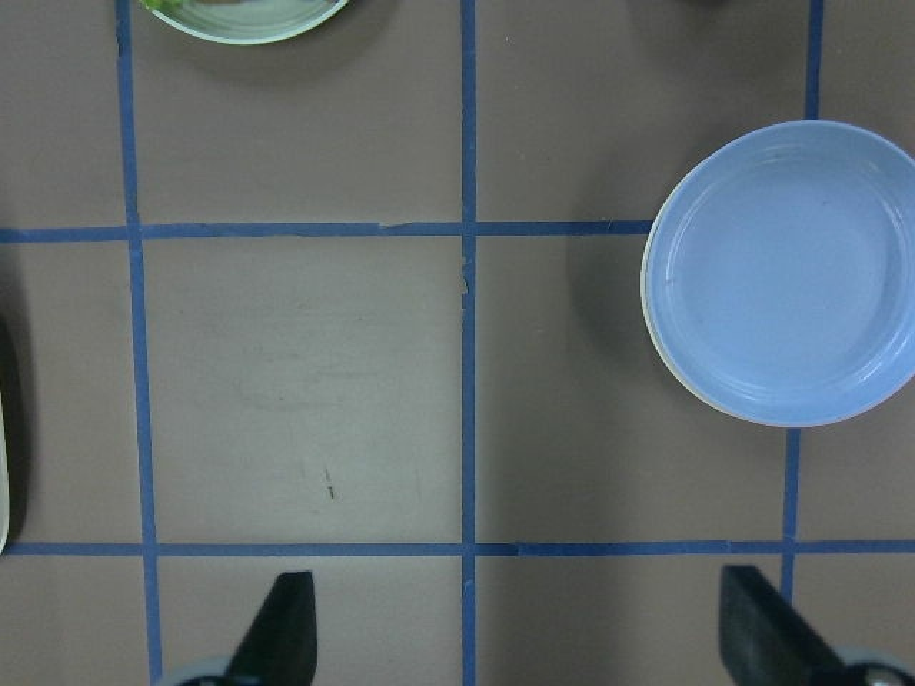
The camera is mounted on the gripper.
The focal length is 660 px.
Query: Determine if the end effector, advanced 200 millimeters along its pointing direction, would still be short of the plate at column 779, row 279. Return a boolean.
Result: True
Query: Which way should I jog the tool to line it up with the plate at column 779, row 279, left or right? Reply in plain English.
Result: The plate at column 779, row 279 is positioned to the gripper's right.
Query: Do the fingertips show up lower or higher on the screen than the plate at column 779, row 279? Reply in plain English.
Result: The fingertips are lower in the shot.
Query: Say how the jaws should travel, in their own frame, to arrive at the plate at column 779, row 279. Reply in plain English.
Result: You'd move 213 millimeters to the right, 69 millimeters up and 325 millimeters forward.
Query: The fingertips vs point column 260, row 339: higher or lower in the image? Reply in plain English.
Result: The fingertips are lower in the image.
